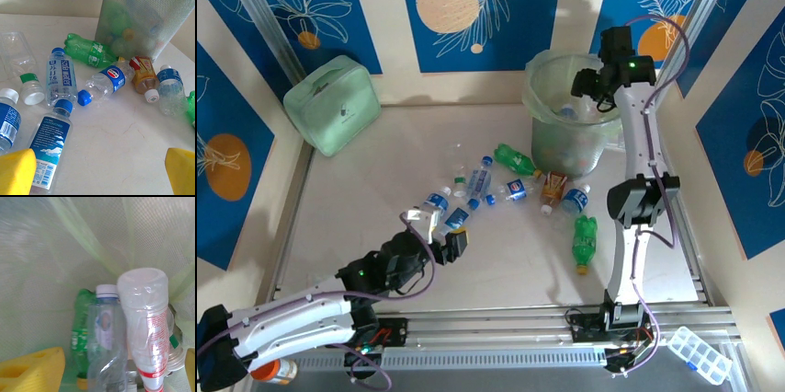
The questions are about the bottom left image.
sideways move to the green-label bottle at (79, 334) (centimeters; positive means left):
6.9
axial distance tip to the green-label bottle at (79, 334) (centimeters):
13.0
